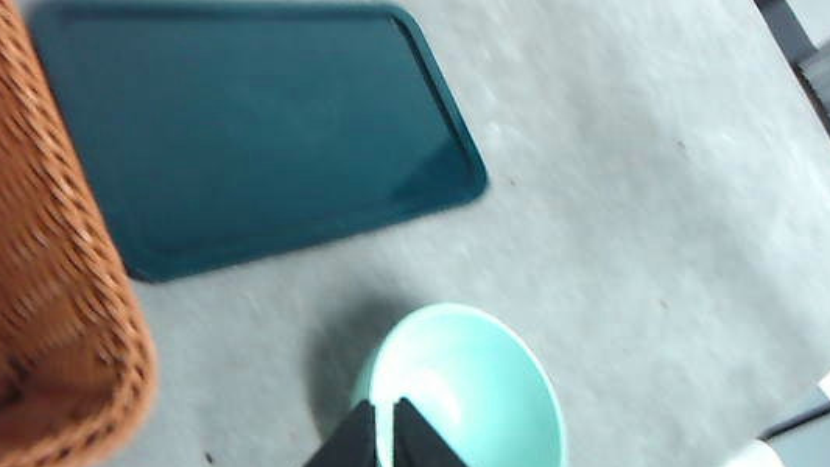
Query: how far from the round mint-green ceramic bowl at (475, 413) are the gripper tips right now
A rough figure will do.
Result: around 0.29 m
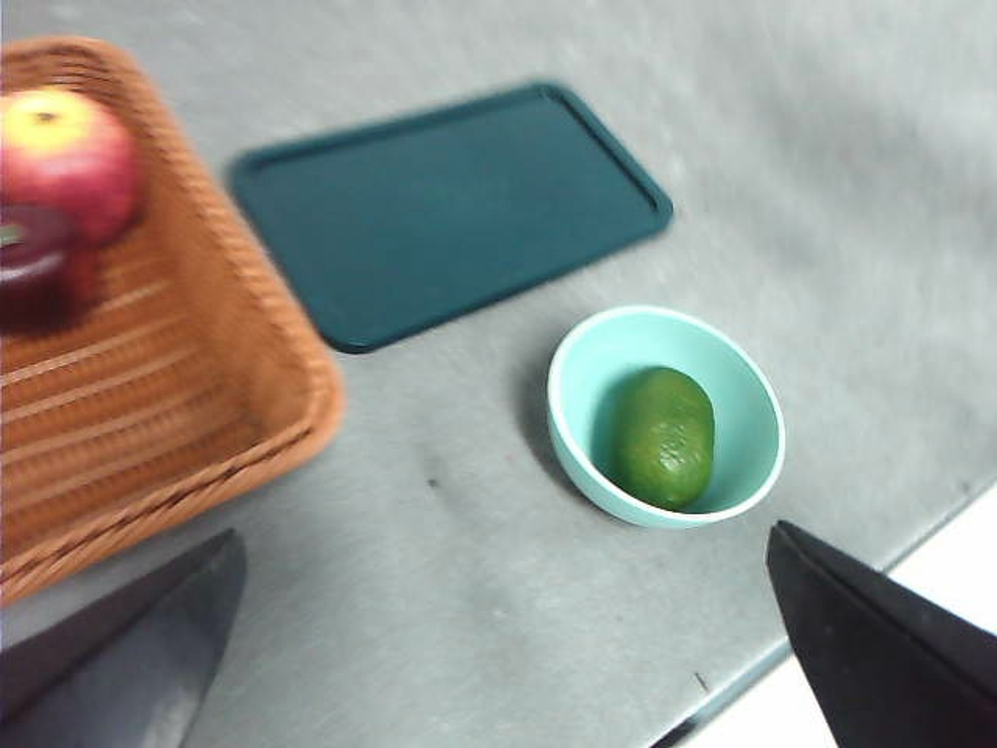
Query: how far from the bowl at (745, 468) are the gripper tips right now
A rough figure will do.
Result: around 0.26 m
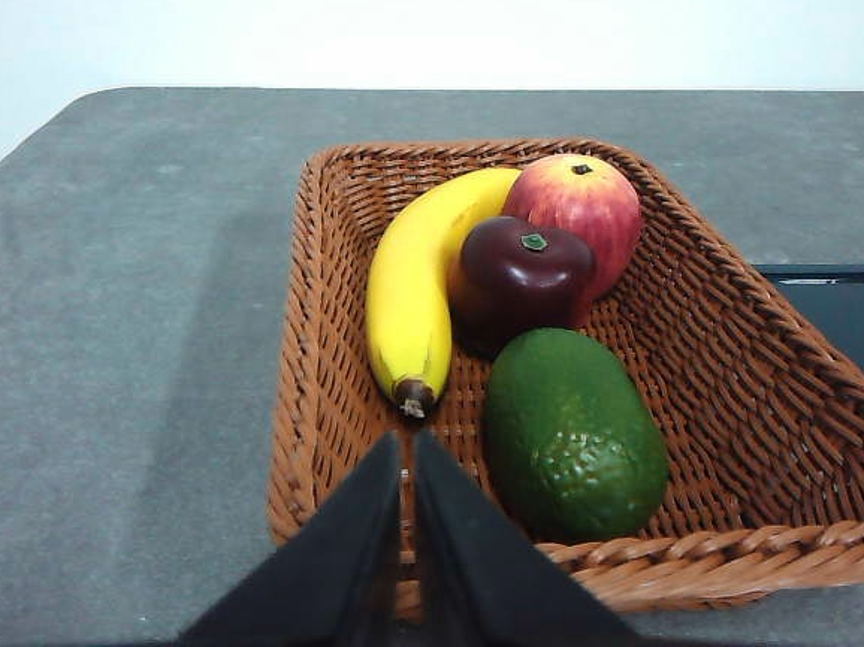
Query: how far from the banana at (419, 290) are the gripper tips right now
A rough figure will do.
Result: around 0.17 m
